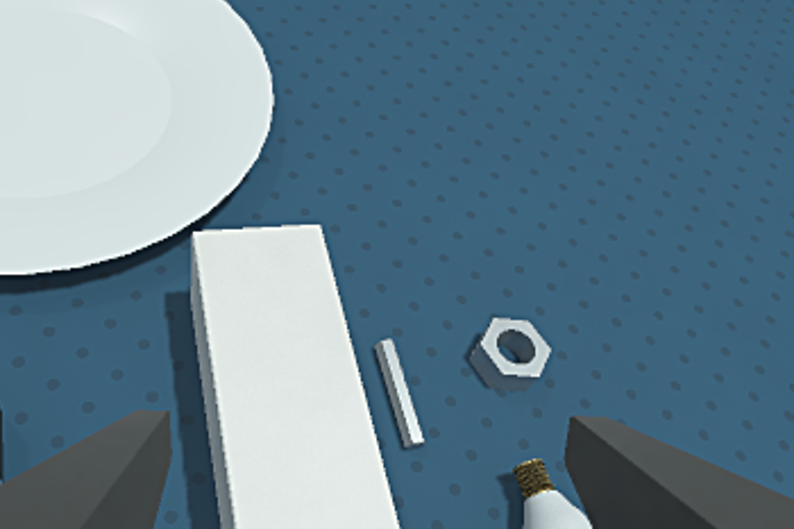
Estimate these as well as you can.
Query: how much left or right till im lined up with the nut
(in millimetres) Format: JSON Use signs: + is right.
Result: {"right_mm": 76}
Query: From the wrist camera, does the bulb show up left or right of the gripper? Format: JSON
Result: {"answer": "right"}
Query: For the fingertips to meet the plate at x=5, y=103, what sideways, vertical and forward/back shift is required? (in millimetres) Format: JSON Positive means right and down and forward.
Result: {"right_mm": -151, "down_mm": -46, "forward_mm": 223}
